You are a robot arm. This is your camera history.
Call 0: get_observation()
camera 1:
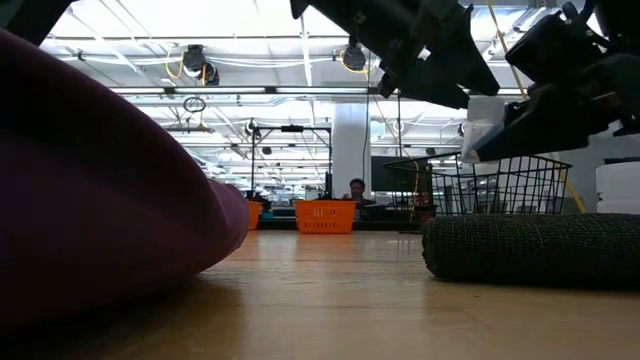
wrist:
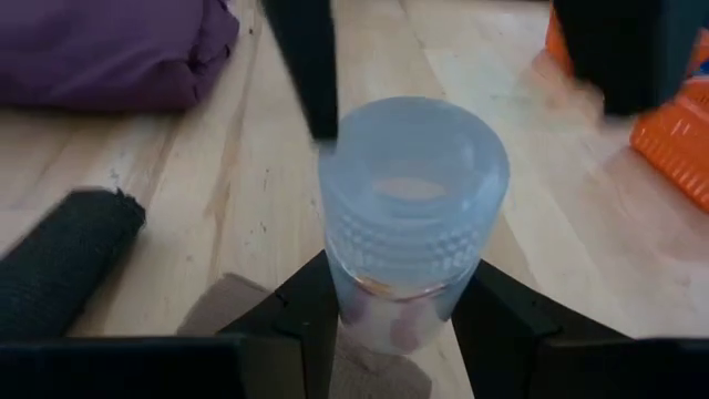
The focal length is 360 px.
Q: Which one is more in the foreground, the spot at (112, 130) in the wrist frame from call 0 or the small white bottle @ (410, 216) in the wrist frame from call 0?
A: the small white bottle @ (410, 216) in the wrist frame from call 0
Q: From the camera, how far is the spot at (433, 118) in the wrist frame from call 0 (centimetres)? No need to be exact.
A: roughly 7 centimetres
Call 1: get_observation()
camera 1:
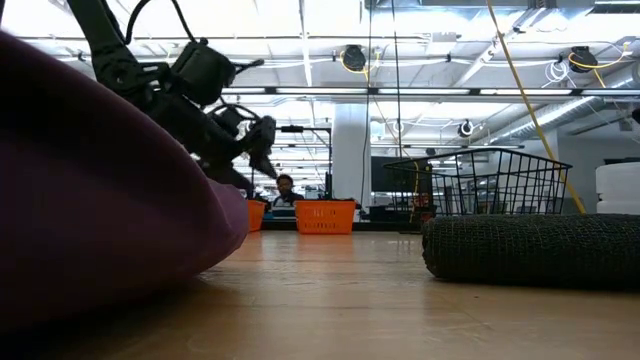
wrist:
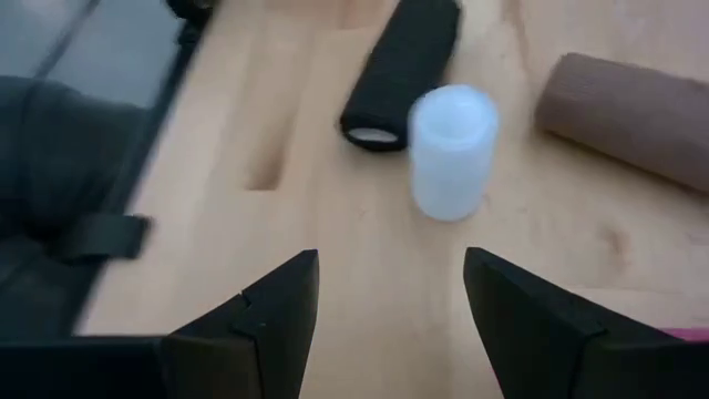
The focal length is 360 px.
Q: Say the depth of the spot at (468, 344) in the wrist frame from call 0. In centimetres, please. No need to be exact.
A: roughly 9 centimetres
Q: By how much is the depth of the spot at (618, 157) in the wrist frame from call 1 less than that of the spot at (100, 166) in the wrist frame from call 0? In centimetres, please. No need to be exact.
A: 7 centimetres
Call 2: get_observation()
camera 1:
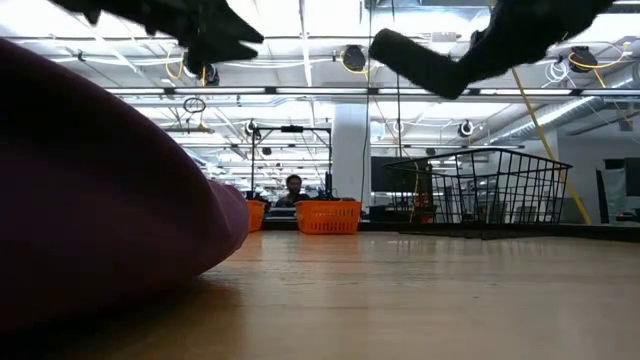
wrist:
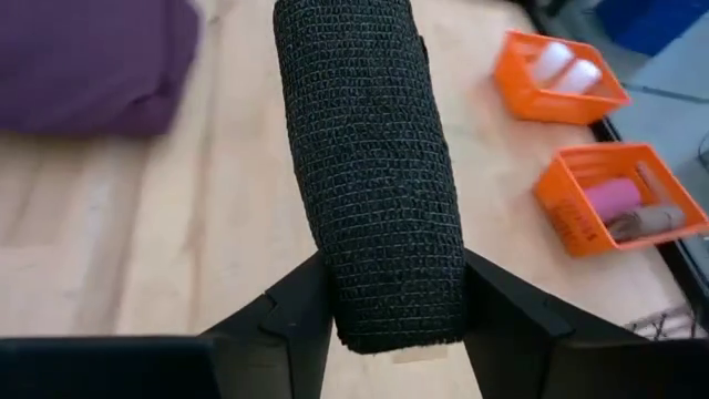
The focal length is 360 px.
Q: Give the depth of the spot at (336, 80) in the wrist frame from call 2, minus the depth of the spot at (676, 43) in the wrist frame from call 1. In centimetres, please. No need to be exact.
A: -11 centimetres
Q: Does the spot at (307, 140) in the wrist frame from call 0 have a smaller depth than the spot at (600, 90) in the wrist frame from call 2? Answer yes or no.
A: yes
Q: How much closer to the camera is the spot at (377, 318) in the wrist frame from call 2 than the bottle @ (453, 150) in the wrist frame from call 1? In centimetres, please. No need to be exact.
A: 5 centimetres
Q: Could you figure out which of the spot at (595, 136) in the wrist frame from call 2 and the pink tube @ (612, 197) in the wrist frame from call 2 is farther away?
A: the spot at (595, 136) in the wrist frame from call 2
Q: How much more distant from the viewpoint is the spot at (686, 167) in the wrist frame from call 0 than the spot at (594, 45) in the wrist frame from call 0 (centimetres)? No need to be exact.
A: roughly 21 centimetres
